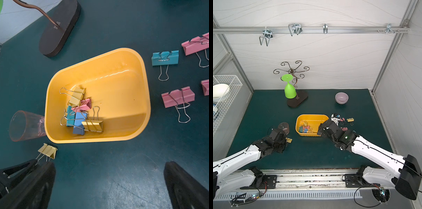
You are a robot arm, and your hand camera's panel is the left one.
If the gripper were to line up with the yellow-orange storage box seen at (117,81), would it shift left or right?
Right for the yellow-orange storage box seen at (117,81).
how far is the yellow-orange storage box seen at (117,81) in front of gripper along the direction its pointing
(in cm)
I'd say 22.4 cm.
